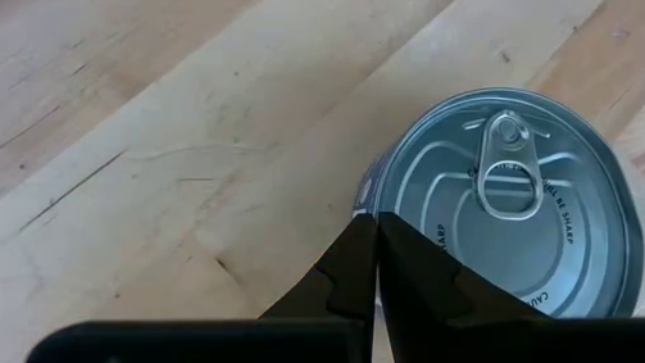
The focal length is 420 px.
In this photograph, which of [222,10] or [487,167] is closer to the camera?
[487,167]

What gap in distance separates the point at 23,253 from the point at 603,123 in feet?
0.688

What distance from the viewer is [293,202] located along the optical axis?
14.0 centimetres

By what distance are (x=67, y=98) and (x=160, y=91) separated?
1.10 inches

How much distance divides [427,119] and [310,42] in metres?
0.055

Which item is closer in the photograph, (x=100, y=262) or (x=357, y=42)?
(x=100, y=262)

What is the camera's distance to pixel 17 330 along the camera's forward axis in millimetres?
123

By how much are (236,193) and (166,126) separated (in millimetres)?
31

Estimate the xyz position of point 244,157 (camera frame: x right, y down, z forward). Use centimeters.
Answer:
(-2.6, -0.8, 13.9)

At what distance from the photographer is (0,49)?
0.132 metres

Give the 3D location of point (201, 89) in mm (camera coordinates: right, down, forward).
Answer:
(-40, -31, 140)

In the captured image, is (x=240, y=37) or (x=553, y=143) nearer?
(x=553, y=143)

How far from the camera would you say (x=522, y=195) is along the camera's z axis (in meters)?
0.120

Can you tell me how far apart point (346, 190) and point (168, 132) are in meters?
0.061

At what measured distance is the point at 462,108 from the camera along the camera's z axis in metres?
0.120

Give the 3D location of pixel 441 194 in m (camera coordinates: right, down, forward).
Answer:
(0.035, 0.004, 0.121)

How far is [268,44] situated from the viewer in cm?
14.6

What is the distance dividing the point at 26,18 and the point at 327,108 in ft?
0.329

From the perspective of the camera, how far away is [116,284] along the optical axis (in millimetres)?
129

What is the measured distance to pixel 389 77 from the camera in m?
0.151

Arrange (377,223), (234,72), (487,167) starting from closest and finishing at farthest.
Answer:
(377,223), (487,167), (234,72)

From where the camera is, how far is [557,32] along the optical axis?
166 mm

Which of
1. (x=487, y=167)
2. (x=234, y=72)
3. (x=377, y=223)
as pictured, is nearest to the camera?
(x=377, y=223)
